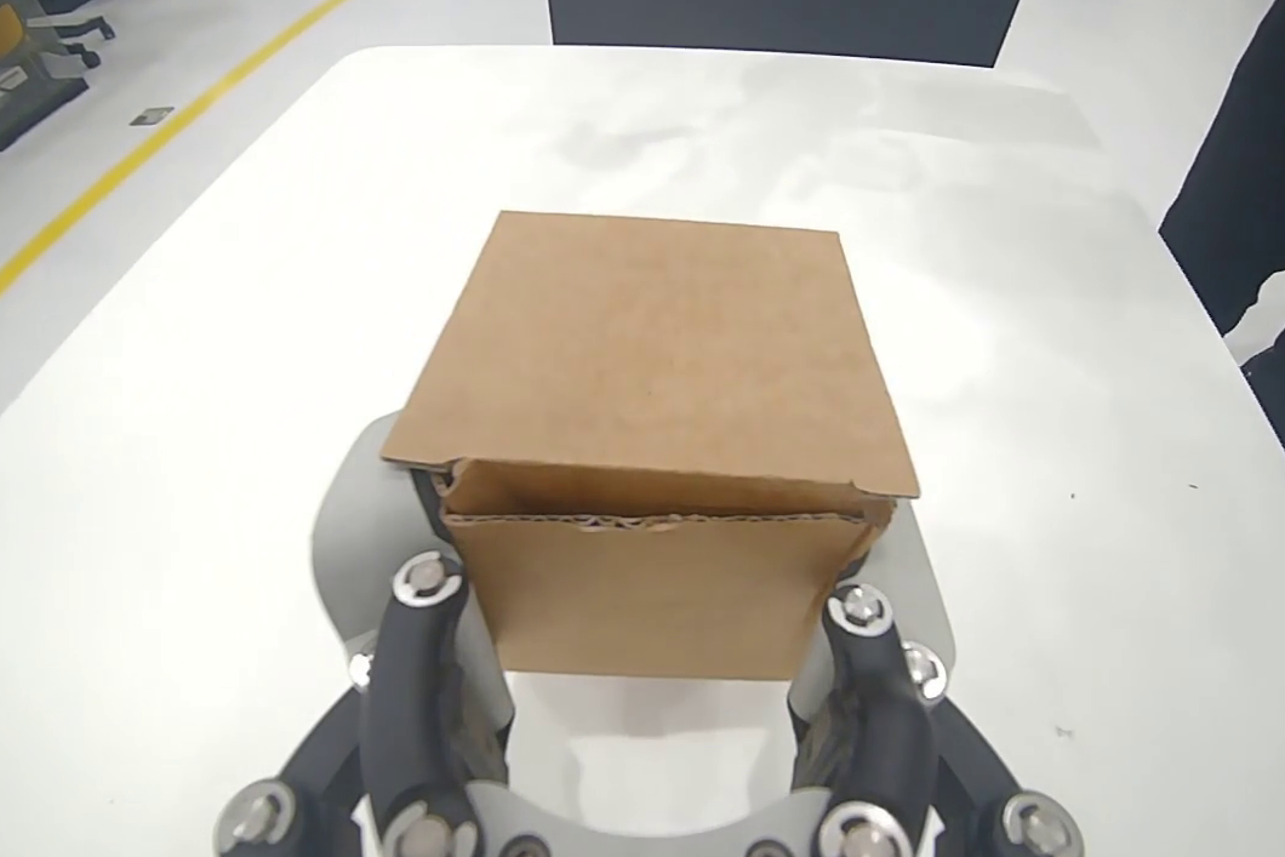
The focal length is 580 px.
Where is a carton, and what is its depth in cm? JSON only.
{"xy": [668, 361], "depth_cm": 10.5}
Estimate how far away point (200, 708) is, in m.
0.190
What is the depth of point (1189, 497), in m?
0.222
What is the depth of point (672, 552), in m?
0.098
